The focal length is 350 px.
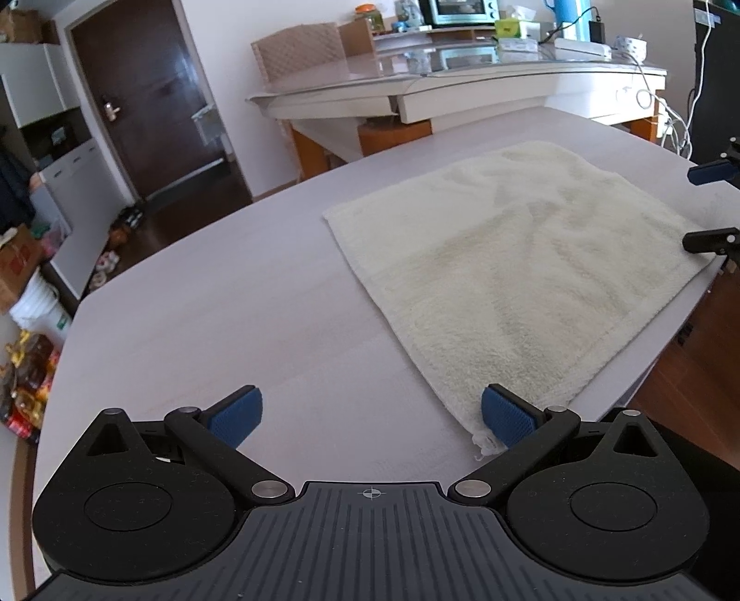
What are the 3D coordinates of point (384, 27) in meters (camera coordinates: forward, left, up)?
(1.400, -0.075, 1.479)

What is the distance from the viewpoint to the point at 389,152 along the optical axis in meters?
0.422

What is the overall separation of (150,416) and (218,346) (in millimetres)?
72

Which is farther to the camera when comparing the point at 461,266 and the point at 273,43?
the point at 273,43

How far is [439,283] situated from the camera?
0.739 ft

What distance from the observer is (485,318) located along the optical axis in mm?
196

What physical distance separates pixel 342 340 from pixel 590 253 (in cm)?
18.7

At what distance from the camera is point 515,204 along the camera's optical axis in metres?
0.271

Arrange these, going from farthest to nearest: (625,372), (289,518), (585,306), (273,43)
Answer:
(273,43)
(585,306)
(625,372)
(289,518)

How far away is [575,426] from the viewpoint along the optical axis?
0.269ft

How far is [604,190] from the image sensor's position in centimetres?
26.8

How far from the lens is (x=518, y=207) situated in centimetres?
26.7

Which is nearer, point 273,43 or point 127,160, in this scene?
point 273,43

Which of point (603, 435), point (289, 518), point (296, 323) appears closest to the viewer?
point (289, 518)

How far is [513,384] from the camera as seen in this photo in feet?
0.531

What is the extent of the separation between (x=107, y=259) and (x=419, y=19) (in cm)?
249.1

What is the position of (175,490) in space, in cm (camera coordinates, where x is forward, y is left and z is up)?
(5.2, 3.8, -3.6)

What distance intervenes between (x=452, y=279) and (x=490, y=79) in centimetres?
38.7

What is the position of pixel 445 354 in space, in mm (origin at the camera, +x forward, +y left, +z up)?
(185, -41, -27)

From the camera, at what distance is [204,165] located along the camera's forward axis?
2.920 meters

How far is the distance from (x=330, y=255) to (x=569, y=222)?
199mm

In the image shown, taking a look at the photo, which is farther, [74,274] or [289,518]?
[74,274]

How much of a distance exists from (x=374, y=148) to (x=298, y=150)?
0.612 meters
